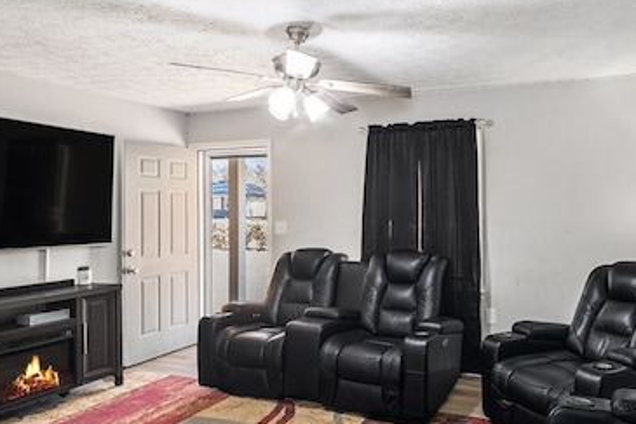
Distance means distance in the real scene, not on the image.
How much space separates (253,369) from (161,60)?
2374mm

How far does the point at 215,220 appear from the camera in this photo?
24.2 feet

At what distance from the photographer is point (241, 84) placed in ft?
15.6

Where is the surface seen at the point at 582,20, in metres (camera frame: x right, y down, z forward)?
(1.53, -1.11, 2.88)

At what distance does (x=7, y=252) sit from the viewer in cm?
446

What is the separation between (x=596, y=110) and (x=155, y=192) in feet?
13.7

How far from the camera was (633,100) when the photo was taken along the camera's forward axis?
3917mm

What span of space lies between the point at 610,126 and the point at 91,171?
438 cm

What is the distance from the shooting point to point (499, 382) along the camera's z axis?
10.5 feet

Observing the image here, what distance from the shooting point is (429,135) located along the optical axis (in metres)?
4.68

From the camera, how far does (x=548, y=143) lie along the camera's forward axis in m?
4.27

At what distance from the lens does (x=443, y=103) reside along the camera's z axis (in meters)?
4.71

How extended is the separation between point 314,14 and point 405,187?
2.17 m

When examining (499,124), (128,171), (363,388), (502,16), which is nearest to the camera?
(502,16)

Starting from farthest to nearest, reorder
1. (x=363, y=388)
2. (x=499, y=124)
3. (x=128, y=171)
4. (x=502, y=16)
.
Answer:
(x=128, y=171) > (x=499, y=124) > (x=363, y=388) > (x=502, y=16)

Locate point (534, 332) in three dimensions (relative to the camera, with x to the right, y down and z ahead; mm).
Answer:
(1495, 830, 3491)

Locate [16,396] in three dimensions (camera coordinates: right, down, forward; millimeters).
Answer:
(-2065, 1289, 4056)

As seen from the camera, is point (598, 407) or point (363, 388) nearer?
point (598, 407)

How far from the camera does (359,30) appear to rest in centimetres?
319

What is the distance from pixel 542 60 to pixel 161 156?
3752 mm

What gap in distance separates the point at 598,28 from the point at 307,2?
1747 mm

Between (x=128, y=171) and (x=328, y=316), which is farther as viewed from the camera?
(x=128, y=171)

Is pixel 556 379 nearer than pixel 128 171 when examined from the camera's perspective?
Yes
